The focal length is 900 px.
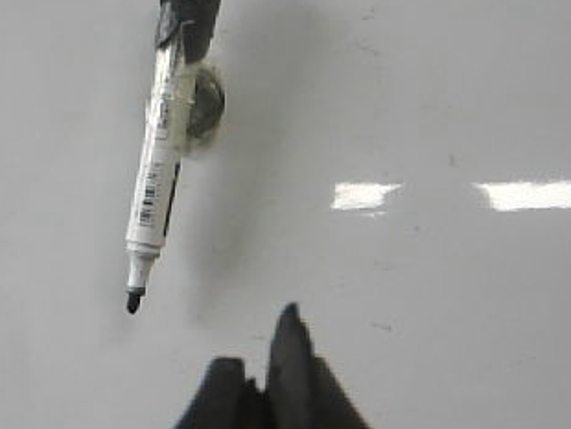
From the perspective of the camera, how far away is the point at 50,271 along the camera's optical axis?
1.150ft

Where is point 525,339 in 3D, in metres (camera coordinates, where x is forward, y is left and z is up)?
(0.349, -0.092, -0.048)

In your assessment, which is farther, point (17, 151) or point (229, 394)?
point (17, 151)

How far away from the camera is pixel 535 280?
1.150 ft

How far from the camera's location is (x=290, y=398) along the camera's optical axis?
106mm

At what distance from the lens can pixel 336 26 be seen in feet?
1.169

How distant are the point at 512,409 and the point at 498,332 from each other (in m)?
0.030

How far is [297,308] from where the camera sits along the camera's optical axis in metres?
0.349

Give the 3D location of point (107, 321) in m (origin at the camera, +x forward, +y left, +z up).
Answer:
(0.350, 0.069, -0.042)

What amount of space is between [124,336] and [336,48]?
0.140 metres

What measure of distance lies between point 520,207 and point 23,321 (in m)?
0.198

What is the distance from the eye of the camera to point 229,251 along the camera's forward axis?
1.154 ft

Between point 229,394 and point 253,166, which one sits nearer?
point 229,394

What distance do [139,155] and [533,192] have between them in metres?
0.154

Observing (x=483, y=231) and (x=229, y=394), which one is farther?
(x=483, y=231)

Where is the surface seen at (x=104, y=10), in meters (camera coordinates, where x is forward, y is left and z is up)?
(0.356, 0.072, 0.081)

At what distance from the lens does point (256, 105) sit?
35.5cm

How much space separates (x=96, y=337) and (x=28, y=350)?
0.088 feet

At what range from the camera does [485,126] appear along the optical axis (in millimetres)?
354

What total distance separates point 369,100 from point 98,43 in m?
0.109

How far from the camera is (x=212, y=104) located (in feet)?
1.121
